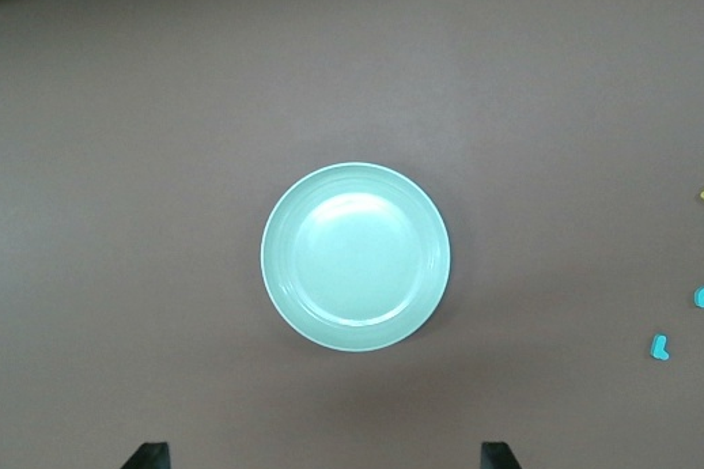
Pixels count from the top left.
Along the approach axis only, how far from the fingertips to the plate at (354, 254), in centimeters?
40.7 cm.

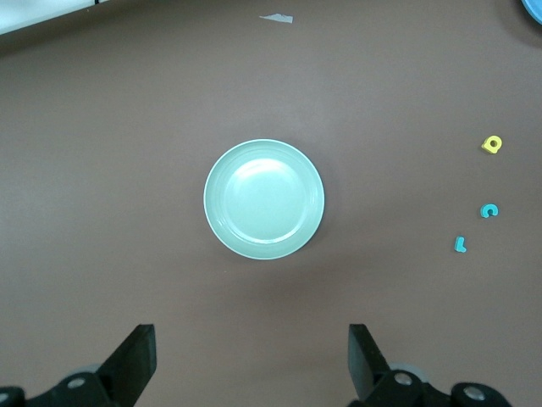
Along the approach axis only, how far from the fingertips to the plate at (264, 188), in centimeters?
39.6 cm.

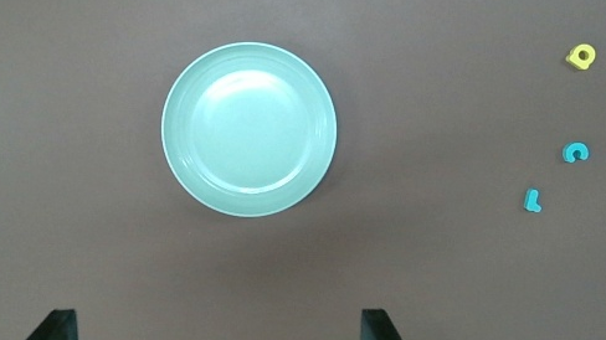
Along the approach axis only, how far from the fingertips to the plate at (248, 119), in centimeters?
40.2 cm.

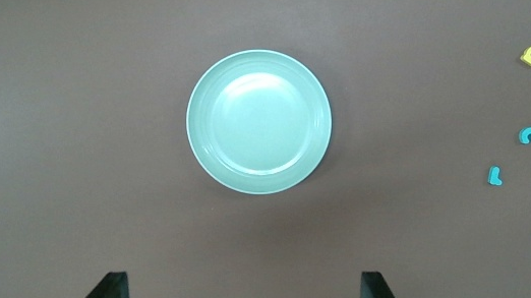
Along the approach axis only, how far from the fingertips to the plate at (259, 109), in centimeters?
39.5 cm.

